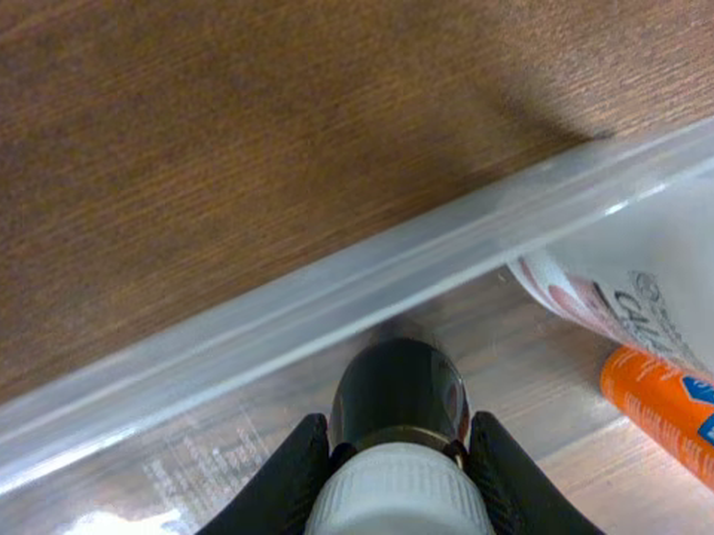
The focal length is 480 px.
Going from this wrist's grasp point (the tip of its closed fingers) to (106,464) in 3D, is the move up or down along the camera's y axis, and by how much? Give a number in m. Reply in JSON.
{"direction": "down", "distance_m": 0.038}

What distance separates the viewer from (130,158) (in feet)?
0.538

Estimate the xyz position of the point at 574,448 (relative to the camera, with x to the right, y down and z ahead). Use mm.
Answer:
(89, 74, 189)

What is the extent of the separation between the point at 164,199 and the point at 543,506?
14.8 cm

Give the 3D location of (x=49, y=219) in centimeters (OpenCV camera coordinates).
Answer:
(-9.9, -1.6, 16.7)

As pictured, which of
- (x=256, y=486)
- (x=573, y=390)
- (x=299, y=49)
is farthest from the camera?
(x=573, y=390)

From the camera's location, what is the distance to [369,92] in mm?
162

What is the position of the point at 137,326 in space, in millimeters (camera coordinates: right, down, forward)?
(-75, 20, 175)

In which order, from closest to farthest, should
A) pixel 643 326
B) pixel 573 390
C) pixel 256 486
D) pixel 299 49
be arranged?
pixel 256 486
pixel 643 326
pixel 299 49
pixel 573 390

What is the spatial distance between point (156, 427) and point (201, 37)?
0.441 ft

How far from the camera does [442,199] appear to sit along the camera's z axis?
169mm

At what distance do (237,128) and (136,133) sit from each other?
32mm

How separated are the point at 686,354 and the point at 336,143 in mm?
121

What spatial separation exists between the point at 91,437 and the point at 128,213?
82 millimetres

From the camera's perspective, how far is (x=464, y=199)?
6.66 inches

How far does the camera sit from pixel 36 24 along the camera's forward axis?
156 millimetres

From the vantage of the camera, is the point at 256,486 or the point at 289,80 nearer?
the point at 256,486

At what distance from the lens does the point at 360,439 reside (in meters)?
0.087

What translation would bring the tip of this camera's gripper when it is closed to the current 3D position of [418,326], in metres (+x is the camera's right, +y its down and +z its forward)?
(0.014, -0.012, 0.082)

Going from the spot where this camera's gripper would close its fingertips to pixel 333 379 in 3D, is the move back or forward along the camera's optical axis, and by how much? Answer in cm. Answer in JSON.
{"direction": "forward", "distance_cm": 8.5}

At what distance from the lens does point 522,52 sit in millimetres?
160

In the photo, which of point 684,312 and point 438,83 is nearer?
point 684,312

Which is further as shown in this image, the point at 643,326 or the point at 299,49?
the point at 299,49

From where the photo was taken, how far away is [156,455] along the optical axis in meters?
0.184

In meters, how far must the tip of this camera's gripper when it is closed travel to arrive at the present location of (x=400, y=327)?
0.084

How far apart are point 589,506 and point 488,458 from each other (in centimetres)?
16.1

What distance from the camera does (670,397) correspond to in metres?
0.144
